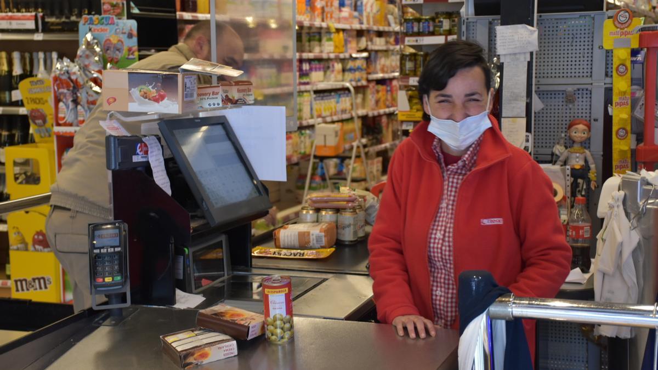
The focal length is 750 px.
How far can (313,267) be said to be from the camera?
10.1 feet

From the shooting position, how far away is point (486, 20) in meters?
4.36

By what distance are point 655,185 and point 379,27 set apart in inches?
300

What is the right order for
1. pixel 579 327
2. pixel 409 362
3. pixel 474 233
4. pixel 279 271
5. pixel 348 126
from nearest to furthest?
pixel 409 362 → pixel 474 233 → pixel 279 271 → pixel 579 327 → pixel 348 126

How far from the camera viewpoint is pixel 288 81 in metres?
4.56

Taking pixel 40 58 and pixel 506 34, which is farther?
pixel 40 58

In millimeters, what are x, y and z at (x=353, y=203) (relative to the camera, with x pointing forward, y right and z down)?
(3516, 117, 87)

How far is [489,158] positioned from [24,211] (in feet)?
13.5

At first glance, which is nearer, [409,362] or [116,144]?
[409,362]

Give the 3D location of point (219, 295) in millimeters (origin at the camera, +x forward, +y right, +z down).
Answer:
(2578, -376, 381)

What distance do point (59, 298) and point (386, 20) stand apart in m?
6.48

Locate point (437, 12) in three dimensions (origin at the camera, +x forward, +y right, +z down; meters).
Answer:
(6.91, 1.00, -1.59)

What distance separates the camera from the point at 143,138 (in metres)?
2.42

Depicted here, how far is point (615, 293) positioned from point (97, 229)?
2008 millimetres

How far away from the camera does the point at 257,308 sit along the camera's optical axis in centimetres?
243

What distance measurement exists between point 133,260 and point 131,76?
0.59m

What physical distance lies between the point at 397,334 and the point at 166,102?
3.51ft

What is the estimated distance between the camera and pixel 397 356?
1887 mm

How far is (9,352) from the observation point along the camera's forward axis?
1966 mm

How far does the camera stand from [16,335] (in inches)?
132

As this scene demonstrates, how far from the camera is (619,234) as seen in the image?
2.92 meters

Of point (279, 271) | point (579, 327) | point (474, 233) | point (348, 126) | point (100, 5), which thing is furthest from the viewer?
point (348, 126)

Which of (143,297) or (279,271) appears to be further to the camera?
(279,271)
